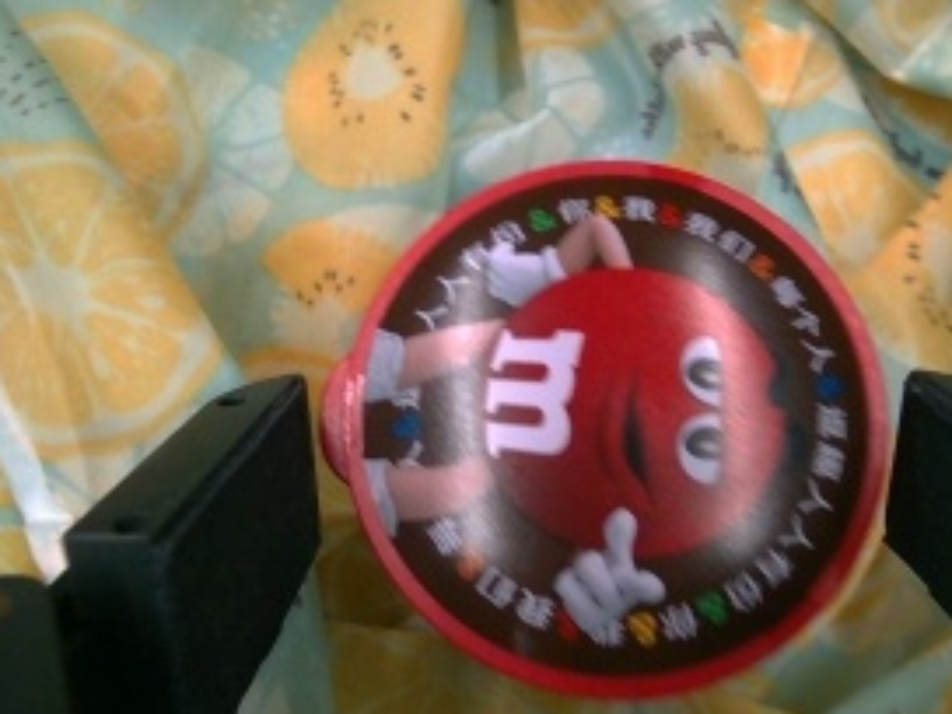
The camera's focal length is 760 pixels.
**Question:** Before I do anything, I need to know how wide the red lid at (607, 439) is. (in inches) Digits only.
**Answer:** 2.4

